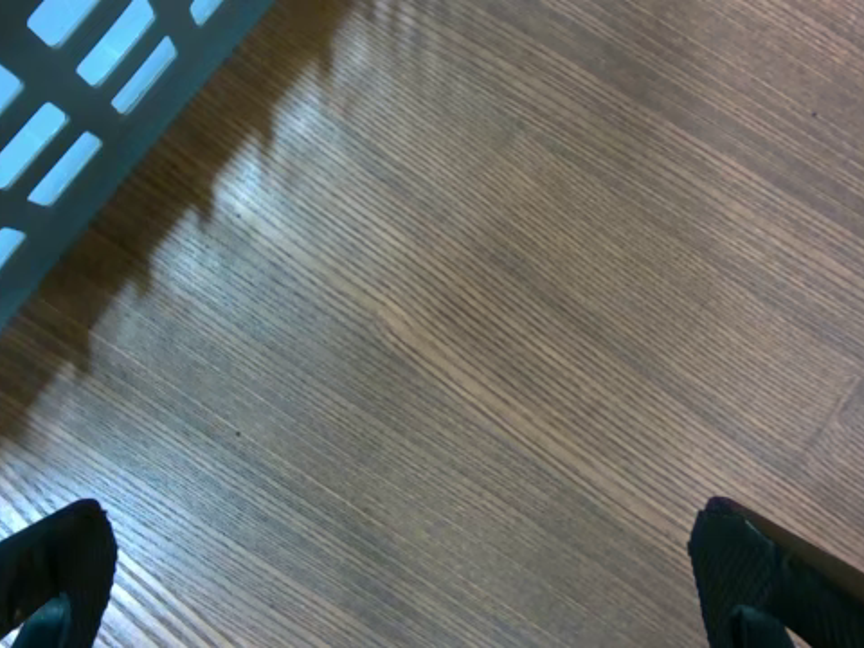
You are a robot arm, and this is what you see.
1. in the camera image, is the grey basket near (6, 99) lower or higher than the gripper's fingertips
higher
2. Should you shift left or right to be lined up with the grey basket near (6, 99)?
left
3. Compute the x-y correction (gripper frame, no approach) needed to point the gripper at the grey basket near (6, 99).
left: 9.5 cm and up: 6.0 cm
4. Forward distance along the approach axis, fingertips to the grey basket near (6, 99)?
7.7 cm
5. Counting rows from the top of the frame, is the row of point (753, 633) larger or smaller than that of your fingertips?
larger
